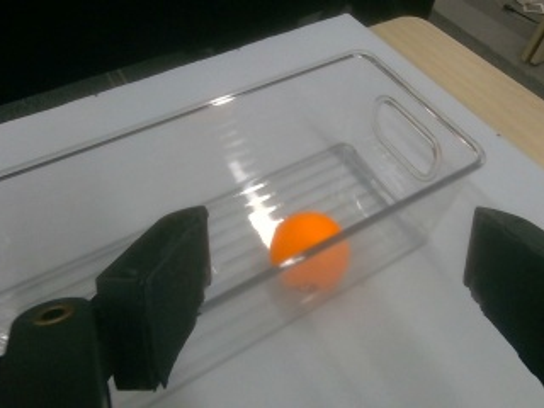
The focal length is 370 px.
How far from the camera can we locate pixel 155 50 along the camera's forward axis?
1.332 metres

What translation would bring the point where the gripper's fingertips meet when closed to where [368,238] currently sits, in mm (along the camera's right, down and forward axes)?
(23, 9, 48)

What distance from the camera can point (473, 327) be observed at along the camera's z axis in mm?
187

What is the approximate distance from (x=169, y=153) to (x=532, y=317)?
0.580ft

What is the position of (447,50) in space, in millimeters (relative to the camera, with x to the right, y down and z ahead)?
(184, -161, 370)

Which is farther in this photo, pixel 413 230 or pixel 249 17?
pixel 249 17

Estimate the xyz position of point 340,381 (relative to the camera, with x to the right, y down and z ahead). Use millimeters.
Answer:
(34, 86, 176)

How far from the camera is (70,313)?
2.53 inches

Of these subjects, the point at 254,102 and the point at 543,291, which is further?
the point at 254,102

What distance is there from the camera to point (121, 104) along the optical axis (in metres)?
0.302

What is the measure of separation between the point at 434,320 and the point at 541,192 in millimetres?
129

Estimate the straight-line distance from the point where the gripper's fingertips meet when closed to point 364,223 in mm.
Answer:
38

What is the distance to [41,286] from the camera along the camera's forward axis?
21.3cm

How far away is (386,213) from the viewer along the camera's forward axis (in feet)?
0.479

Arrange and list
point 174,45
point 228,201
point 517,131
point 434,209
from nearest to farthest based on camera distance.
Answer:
point 434,209 < point 228,201 < point 517,131 < point 174,45

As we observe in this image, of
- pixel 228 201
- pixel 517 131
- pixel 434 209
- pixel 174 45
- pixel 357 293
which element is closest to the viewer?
pixel 434 209

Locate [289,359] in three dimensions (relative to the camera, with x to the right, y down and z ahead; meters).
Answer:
(0.009, 0.078, 0.184)

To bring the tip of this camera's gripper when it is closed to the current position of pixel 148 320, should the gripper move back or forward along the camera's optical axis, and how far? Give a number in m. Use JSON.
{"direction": "back", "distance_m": 0.044}

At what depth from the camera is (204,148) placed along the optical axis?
0.213m

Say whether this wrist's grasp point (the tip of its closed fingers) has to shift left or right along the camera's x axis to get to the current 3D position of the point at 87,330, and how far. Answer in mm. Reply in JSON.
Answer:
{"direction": "left", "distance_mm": 48}

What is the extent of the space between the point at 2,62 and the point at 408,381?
4.590ft

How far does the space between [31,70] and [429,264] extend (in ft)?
4.523

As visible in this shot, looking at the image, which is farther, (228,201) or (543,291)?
(228,201)

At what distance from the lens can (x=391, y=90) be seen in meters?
0.205

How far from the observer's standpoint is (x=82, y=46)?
1219 millimetres

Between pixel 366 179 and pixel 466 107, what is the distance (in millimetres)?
150

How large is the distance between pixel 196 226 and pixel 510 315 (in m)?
0.074
